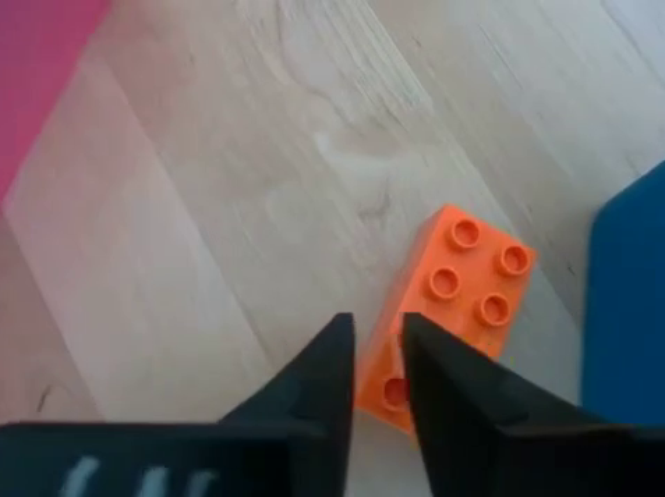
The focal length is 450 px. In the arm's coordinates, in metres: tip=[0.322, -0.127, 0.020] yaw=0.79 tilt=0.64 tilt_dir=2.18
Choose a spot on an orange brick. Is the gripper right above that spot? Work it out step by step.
Orange brick: at (456, 319)
Going straight down, the gripper lands at: (367, 334)
Offset right in the picture: about 0.023 m
Offset up in the picture: about 0.005 m
Picture right, in the arm's axes = (cos(yaw), sin(yaw)) = (cos(0.79), sin(0.79)) = (0.704, 0.710)
Picture up, in the arm's axes = (-sin(yaw), cos(yaw)) = (-0.710, 0.704)
Move = offset right * picture right + offset up * picture up = 0.023 * (0.704, 0.710) + 0.005 * (-0.710, 0.704) = (0.013, 0.020) m
Goal = tip + move = (0.322, -0.127) + (0.013, 0.020) = (0.335, -0.107) m
Distance to move = sqrt(0.013^2 + 0.020^2) = 0.024 m
Lined up (within 0.02 m)? 0.024 >= 0.02, so no
